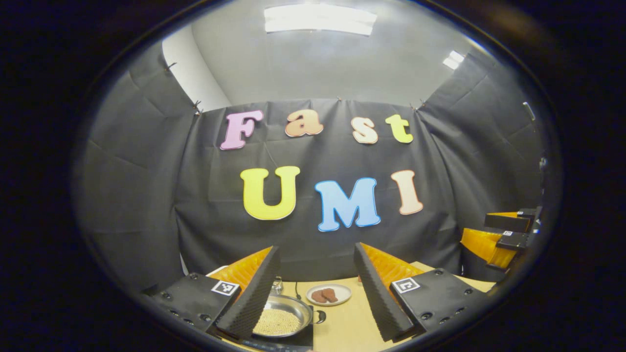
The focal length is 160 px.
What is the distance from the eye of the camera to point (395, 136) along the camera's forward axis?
1065 millimetres

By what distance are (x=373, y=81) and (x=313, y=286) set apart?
3.10m

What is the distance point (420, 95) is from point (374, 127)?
2431 mm

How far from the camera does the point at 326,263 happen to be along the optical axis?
770 mm

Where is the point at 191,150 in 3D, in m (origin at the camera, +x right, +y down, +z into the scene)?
(-0.921, -0.243, 0.910)

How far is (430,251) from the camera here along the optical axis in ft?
2.05

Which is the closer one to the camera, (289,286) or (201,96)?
(289,286)

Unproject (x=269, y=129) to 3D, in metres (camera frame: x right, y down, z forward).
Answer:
(-0.305, -0.396, 1.041)

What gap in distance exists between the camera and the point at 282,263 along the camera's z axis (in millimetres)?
758

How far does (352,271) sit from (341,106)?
54.53 inches

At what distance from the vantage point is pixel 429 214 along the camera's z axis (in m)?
0.82

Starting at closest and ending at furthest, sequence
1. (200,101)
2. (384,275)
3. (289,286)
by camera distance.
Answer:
(384,275) → (289,286) → (200,101)

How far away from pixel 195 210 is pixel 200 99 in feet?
5.85

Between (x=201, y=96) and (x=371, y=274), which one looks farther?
(x=201, y=96)

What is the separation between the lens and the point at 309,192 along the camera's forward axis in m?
0.89

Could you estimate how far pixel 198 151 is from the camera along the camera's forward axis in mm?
921

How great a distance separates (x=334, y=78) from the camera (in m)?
2.08
